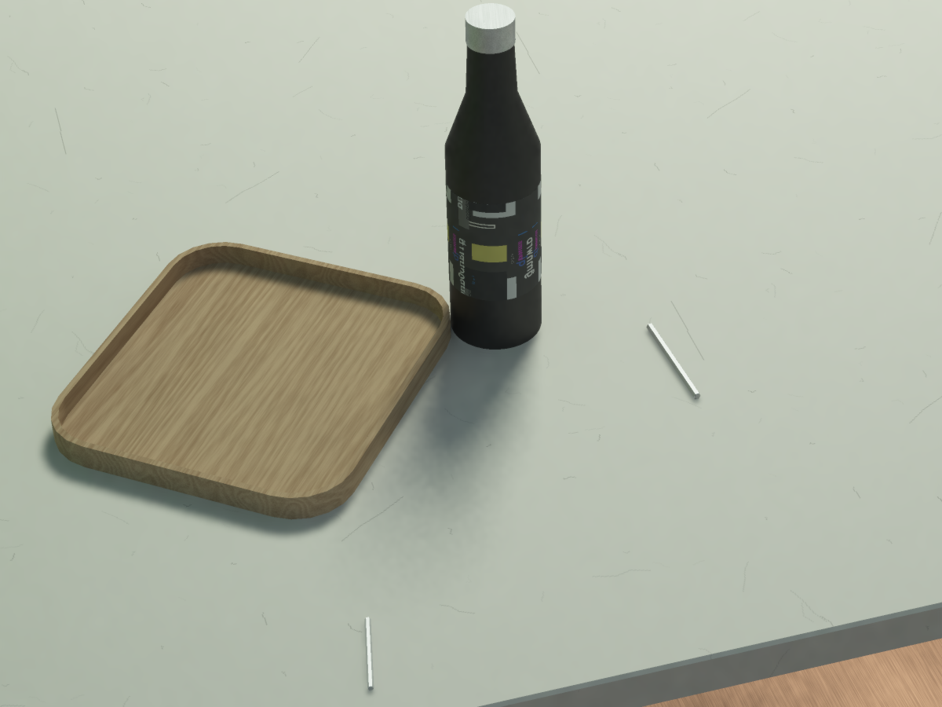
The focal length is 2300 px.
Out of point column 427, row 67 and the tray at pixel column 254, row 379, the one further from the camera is point column 427, row 67.
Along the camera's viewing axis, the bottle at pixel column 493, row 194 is 1.41 metres out.
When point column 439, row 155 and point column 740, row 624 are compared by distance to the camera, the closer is point column 740, row 624.
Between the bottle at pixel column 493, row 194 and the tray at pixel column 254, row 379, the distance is 0.20 metres.
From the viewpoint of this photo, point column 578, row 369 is 1.47 metres away.
